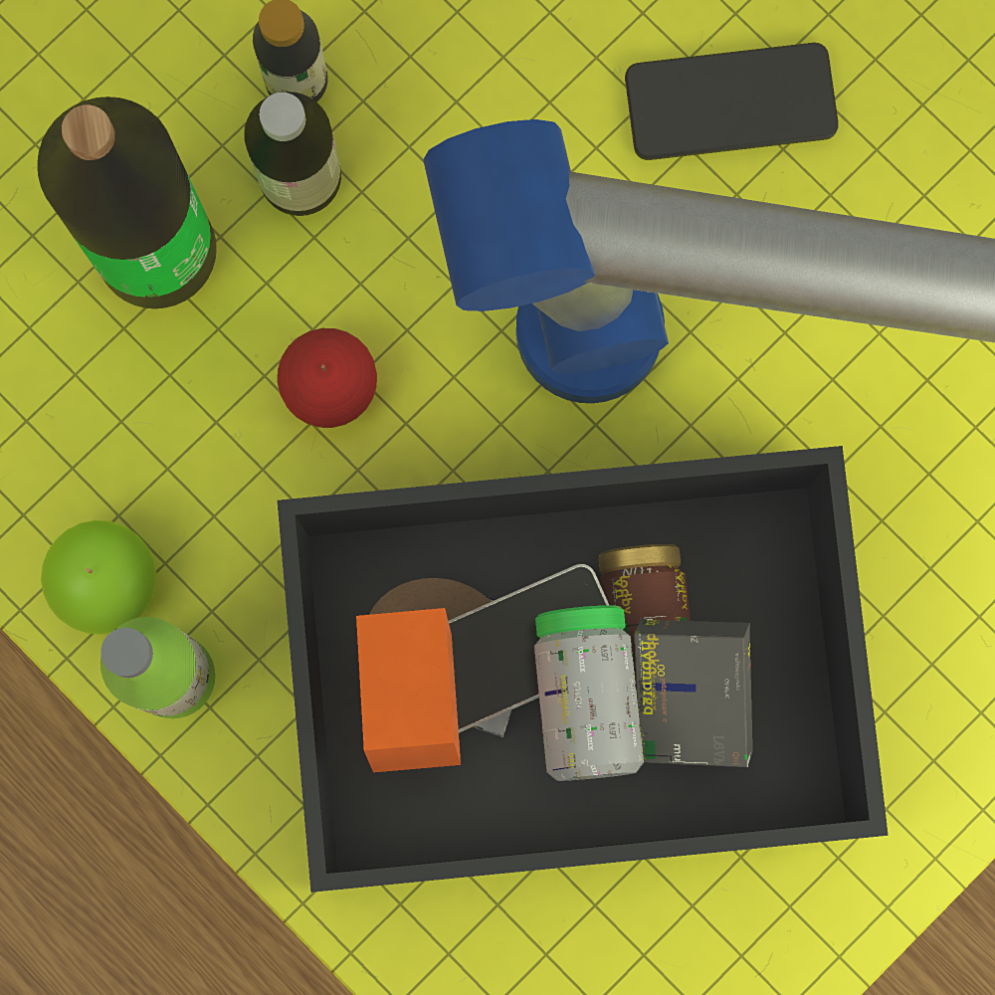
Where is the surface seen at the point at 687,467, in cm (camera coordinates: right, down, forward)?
(12.7, -2.0, 168.2)

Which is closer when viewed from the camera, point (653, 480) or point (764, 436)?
point (653, 480)

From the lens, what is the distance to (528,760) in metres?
1.772

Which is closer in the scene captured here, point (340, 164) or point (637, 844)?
point (637, 844)

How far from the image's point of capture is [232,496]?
180.1 centimetres

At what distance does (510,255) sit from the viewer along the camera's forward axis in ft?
4.540

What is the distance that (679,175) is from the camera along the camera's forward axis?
6.012 ft

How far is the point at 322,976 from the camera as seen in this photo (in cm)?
248.8

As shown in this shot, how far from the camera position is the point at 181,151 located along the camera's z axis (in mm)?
1835

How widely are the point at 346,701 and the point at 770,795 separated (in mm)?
306

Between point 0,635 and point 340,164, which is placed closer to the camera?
point 340,164

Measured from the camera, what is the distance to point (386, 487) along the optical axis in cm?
180.1

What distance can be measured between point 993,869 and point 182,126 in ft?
3.846

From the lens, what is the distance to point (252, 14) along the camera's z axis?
184.9 cm

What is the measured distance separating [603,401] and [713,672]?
241 mm

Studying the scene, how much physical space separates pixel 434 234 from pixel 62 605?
0.380 m

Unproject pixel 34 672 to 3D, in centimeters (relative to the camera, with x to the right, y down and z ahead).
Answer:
(-46.6, 17.6, 252.9)
